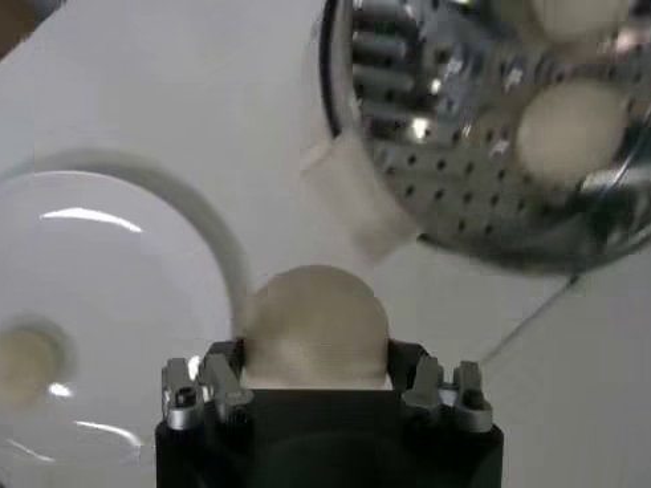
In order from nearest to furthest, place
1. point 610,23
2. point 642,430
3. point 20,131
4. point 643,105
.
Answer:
1. point 610,23
2. point 643,105
3. point 20,131
4. point 642,430

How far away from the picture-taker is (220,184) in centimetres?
46.0

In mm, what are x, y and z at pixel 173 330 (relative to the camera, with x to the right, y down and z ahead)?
(-171, 97, 474)

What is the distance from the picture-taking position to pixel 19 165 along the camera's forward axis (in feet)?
1.362

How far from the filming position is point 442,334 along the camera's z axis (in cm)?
54.8

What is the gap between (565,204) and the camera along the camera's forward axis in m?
0.378

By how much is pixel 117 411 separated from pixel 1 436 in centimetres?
12.3

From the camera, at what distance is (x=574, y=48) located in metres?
0.359

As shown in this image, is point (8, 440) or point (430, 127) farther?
point (8, 440)

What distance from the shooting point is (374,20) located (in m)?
0.326

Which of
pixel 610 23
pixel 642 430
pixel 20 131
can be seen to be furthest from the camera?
pixel 642 430

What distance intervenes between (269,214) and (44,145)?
240 millimetres

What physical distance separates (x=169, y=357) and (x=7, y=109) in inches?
11.99

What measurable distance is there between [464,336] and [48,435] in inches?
19.82

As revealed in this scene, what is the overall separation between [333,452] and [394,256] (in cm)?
39.8

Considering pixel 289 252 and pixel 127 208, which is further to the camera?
pixel 289 252

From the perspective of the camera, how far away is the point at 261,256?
0.484m

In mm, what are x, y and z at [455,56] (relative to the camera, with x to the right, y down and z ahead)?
(100, -145, 343)

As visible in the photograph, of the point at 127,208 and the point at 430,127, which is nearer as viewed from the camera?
the point at 430,127

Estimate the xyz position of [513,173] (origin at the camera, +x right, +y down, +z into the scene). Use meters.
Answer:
(0.155, -0.058, 0.369)

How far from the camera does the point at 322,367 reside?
0.204 meters

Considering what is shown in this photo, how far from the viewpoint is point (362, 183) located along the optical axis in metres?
0.338

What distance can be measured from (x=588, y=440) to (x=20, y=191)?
76.2 centimetres
